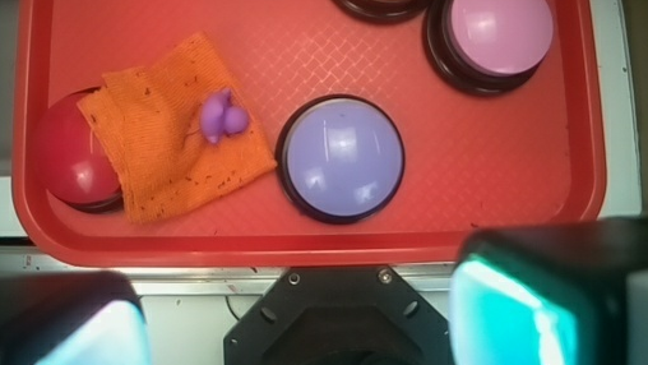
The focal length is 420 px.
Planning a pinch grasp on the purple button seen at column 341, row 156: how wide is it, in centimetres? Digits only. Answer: 8.0
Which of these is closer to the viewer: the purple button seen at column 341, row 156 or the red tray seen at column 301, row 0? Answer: purple button
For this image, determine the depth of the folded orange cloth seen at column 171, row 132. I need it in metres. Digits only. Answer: 0.247
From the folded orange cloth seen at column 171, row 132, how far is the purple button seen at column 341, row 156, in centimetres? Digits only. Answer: 10.2
